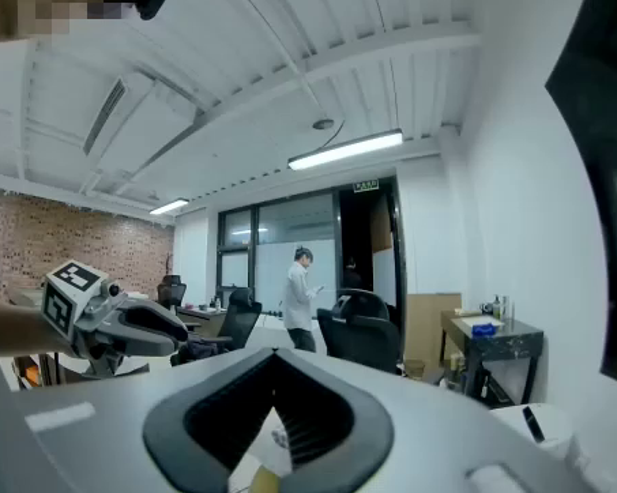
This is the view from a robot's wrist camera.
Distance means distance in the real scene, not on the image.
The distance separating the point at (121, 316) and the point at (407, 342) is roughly two hundred seventy-five centimetres.
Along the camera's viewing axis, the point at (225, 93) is one hundred fifty-seven centimetres out.
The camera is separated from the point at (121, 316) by twenty centimetres.
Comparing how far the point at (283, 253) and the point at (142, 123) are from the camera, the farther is the point at (283, 253).
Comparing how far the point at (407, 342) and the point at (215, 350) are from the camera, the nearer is the point at (215, 350).
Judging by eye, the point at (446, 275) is two hundred twenty-four centimetres from the camera.
